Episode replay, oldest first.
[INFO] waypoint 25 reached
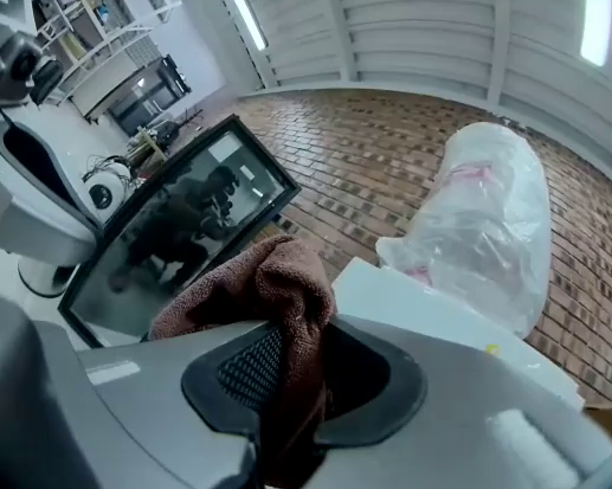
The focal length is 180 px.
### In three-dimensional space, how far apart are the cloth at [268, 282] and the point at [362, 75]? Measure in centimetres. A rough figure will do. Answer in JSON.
{"estimate_cm": 254}

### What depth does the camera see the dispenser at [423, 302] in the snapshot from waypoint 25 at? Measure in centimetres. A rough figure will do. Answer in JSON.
{"estimate_cm": 12}

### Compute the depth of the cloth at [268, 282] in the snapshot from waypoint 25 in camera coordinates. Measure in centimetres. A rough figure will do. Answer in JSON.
{"estimate_cm": 9}

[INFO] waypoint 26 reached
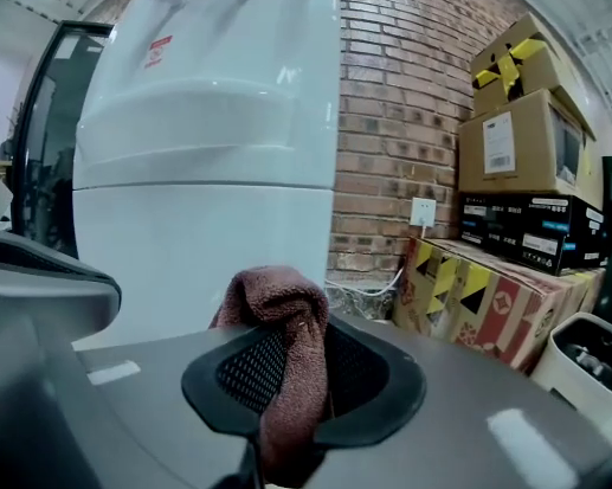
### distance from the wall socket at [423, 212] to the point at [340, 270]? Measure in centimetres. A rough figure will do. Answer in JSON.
{"estimate_cm": 32}

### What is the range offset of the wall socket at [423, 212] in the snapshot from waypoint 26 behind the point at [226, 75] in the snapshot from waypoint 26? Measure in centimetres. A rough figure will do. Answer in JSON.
{"estimate_cm": 41}

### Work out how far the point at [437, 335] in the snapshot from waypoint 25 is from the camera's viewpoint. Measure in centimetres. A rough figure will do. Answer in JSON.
{"estimate_cm": 11}

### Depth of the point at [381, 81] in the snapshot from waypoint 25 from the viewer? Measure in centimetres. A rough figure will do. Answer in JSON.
{"estimate_cm": 144}

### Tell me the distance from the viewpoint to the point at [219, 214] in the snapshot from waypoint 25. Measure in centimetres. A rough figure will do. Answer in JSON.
{"estimate_cm": 56}

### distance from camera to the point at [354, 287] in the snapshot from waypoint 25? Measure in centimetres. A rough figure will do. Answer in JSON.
{"estimate_cm": 15}

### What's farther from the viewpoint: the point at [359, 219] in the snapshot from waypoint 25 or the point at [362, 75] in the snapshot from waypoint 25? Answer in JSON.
{"estimate": "point at [362, 75] in the snapshot from waypoint 25"}

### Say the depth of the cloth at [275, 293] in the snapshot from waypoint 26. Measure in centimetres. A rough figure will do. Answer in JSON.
{"estimate_cm": 9}

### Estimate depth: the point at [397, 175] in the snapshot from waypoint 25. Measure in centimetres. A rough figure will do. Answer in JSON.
{"estimate_cm": 70}

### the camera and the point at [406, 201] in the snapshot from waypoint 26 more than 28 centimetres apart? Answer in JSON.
{"estimate": true}

